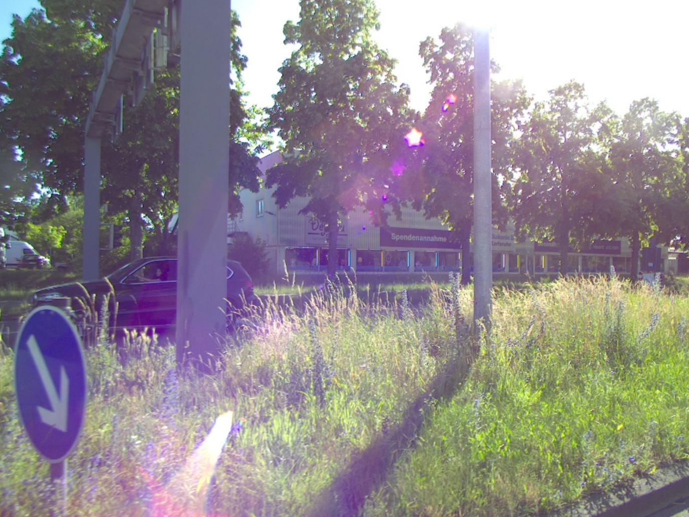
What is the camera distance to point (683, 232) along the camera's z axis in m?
42.5

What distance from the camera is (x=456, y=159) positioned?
29.6 metres

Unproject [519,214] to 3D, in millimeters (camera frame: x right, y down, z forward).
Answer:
(13729, -3293, 38812)

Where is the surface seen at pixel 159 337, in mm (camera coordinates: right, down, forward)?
(-3687, 1524, 9820)

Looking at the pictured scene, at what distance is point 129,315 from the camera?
1041cm

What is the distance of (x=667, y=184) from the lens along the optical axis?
4168 centimetres

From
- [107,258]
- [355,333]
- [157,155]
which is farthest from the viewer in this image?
[107,258]

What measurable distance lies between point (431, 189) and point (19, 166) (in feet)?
81.2

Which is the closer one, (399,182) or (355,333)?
(355,333)

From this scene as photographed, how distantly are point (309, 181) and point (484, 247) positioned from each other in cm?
2132

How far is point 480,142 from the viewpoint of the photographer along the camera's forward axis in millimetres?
6401

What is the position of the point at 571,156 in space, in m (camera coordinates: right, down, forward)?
(17.42, -7.55, 37.95)

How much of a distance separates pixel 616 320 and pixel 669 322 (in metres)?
1.76

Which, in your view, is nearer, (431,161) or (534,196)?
(431,161)

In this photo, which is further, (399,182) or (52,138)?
(399,182)

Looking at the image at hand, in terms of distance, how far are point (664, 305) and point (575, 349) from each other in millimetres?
2924

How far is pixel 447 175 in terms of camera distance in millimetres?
28268

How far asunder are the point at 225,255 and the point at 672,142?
55003mm

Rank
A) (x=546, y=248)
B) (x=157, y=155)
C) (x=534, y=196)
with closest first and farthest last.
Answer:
(x=157, y=155) → (x=534, y=196) → (x=546, y=248)

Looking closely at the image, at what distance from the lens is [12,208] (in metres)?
24.8

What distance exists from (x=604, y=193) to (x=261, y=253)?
2360 centimetres

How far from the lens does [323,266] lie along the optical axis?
33138 mm

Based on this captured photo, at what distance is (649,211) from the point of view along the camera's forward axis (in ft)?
138
